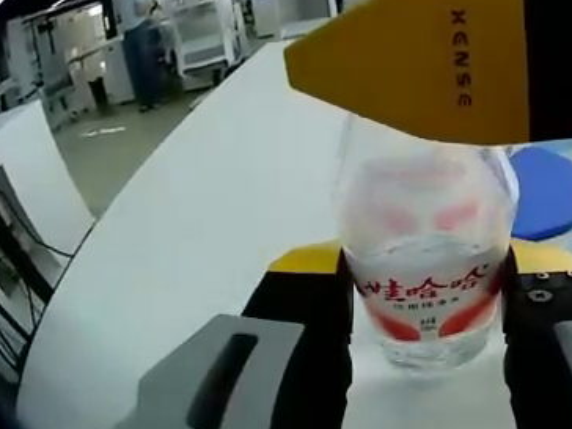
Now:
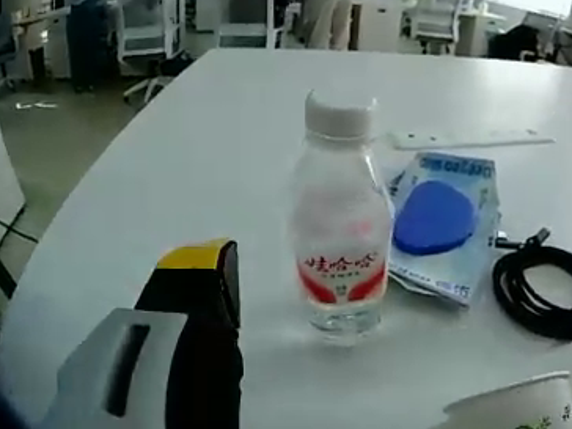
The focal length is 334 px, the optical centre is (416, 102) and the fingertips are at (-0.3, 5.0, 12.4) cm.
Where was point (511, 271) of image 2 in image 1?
out of view
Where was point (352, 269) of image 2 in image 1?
[447, 294]
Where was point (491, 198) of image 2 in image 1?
out of view
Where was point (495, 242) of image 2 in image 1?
out of view
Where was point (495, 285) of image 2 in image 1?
out of view
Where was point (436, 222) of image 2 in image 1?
[545, 198]
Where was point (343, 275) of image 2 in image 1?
[431, 304]
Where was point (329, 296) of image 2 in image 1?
[408, 332]
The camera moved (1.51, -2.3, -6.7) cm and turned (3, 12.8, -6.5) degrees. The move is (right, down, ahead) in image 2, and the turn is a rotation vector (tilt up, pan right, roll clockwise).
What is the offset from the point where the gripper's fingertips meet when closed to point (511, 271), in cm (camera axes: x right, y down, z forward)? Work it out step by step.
Same point in image 1: out of view, so can't triangulate
Estimated depth ~ 25.9 cm
Right of the camera ~ 8.3 cm
Down from the camera ~ 14.8 cm
From the fingertips = (right, down, depth) - fingertips = (8.3, 14.8, 25.9) - (-0.3, 5.0, 12.4) = (8.6, 9.8, 13.5) cm
Between the fingers? no
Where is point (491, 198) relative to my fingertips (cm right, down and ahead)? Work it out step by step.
Same point in image 1: out of view, so can't triangulate
Estimated depth ~ 35.2 cm
Right of the camera ~ 8.2 cm
Down from the camera ~ 10.6 cm
From the fingertips = (right, down, depth) - fingertips = (8.2, 10.6, 35.2) - (-0.3, 5.0, 12.4) = (8.5, 5.6, 22.8) cm
Between the fingers? no
